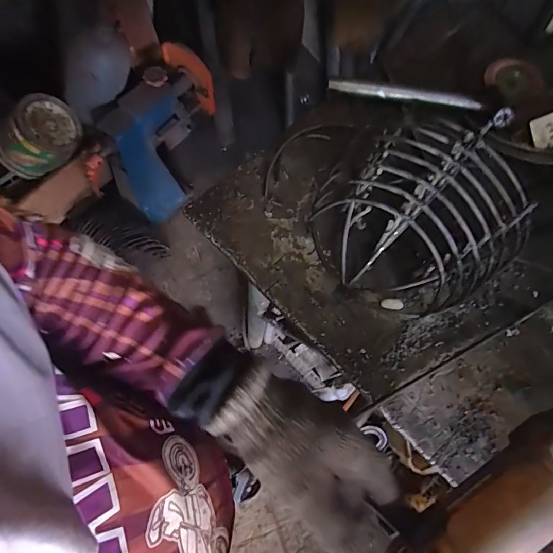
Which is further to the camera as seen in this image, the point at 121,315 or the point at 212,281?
the point at 212,281

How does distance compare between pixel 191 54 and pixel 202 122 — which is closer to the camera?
pixel 191 54

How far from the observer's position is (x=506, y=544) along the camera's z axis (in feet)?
0.953

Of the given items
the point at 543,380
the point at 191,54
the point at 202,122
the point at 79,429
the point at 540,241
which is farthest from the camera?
the point at 202,122

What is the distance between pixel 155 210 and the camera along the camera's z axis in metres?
1.398

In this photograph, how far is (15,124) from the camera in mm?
1084

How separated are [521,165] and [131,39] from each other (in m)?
1.119

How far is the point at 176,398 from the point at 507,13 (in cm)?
69.1

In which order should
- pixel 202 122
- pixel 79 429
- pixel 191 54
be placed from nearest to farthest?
pixel 79 429 → pixel 191 54 → pixel 202 122

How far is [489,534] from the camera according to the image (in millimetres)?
295

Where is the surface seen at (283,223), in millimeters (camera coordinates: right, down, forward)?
(9, -65, 478)

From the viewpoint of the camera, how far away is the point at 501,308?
46.8cm

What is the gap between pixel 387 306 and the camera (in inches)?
17.77

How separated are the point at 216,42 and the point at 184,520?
47.60 inches

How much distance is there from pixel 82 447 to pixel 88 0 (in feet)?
4.494

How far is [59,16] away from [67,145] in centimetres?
43.1

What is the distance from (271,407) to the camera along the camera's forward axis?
0.910 feet

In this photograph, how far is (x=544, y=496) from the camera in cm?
29.4

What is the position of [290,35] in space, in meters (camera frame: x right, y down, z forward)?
(0.039, -0.692, 1.126)

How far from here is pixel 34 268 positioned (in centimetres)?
26.6

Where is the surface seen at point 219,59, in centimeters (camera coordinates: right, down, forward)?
(-17.1, -65.0, 117.6)

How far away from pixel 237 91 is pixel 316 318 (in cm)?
105.2

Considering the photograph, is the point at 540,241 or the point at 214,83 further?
the point at 214,83
